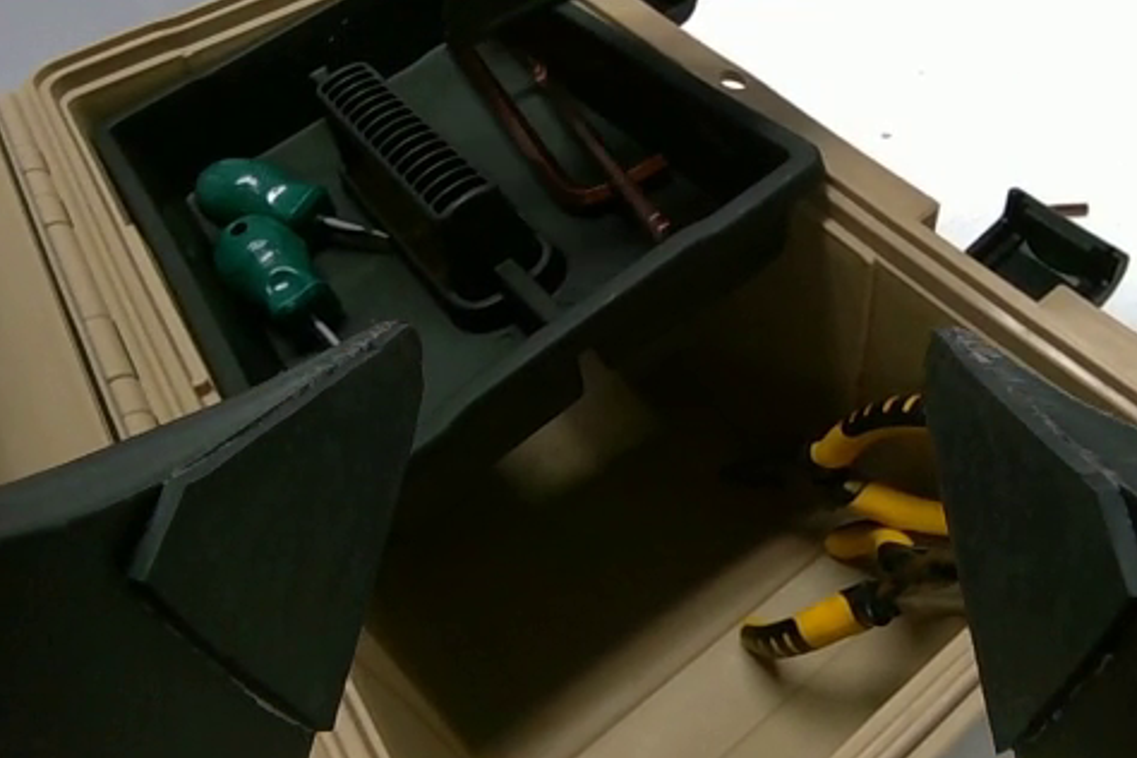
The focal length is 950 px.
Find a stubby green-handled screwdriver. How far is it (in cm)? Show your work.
Pixel: (265, 262)
Edge pixels: (259, 307), (308, 258)
Span in pixels = sqrt((308 - 259)^2 + (307 - 258)^2) = 69 px
Physical span ≈ 2.6 cm
Distance from the camera = focal length * physical span / span in pixels = 950 * 2.6 / 69 = 35.8 cm
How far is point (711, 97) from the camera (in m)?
0.358
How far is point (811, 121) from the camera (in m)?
0.361
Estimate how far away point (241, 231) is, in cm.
38.3
